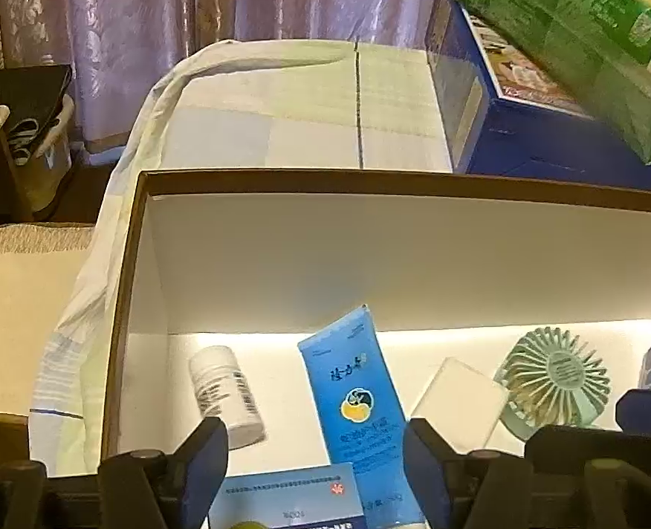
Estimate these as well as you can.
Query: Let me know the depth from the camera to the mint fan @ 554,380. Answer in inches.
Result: 10.8 inches
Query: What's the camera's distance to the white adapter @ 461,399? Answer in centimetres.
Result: 27.3 centimetres
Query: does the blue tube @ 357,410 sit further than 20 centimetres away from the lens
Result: Yes
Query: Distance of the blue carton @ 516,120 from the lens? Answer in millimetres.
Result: 369 millimetres
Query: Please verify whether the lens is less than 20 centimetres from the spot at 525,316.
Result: No
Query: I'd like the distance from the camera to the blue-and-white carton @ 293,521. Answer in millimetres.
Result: 207 millimetres
